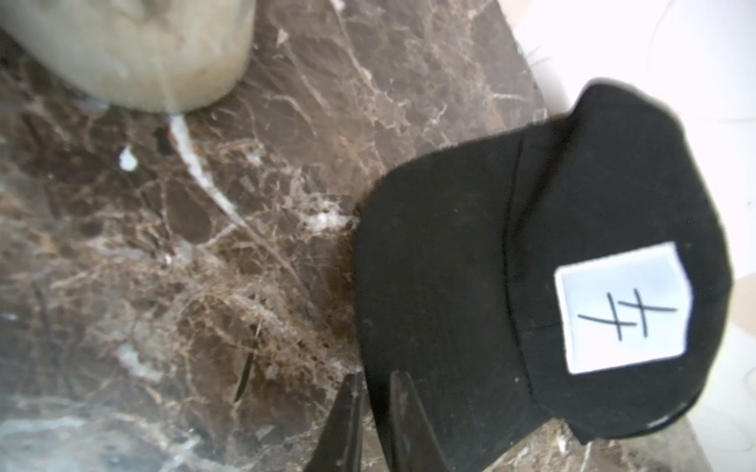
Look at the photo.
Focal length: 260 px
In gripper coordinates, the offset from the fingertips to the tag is 9.9 cm right, 2.1 cm up and 2.0 cm forward.
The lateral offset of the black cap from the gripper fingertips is 5.0 cm right.
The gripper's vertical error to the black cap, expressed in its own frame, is 3.8 cm up.
